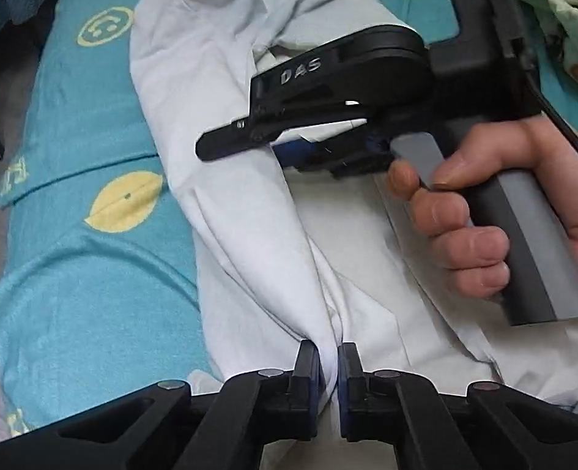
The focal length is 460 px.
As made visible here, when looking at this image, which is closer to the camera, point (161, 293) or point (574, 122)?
point (161, 293)

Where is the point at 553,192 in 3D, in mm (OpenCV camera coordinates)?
(124, -21, 190)

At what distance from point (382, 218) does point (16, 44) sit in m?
1.350

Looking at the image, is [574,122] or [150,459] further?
[574,122]

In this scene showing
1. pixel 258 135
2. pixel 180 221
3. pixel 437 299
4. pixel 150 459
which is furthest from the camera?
pixel 180 221

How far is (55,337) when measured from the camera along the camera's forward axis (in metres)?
0.290

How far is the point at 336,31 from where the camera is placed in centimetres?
40.7

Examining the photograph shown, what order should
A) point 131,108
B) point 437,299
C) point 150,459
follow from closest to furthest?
point 150,459
point 437,299
point 131,108

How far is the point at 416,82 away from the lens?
0.645 feet

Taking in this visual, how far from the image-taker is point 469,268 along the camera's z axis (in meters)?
0.200

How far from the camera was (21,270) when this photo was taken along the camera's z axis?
1.024 feet

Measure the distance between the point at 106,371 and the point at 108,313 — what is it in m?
0.040

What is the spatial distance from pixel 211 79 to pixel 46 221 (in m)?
0.180

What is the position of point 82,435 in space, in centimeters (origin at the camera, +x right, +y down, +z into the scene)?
(-4.0, 3.7, 7.4)

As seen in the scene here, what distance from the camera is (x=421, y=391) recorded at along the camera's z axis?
93 mm

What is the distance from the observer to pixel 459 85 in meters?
0.195

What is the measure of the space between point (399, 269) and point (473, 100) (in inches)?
5.36

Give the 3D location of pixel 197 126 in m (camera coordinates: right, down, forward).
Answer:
(-0.066, -0.076, 0.315)

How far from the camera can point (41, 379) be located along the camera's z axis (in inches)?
10.88

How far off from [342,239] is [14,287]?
0.256 meters

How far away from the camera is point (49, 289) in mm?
307

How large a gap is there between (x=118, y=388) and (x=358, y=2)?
1.391ft

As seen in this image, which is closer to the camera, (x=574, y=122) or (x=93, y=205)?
(x=93, y=205)
